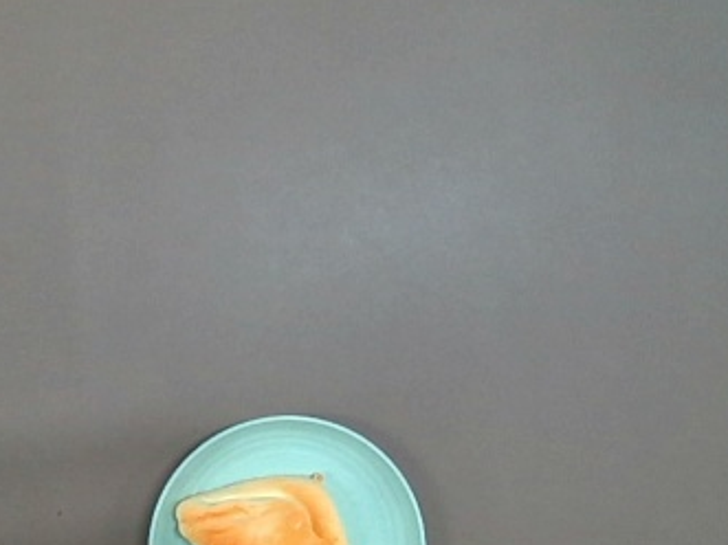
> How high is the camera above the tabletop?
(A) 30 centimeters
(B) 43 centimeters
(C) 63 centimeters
C
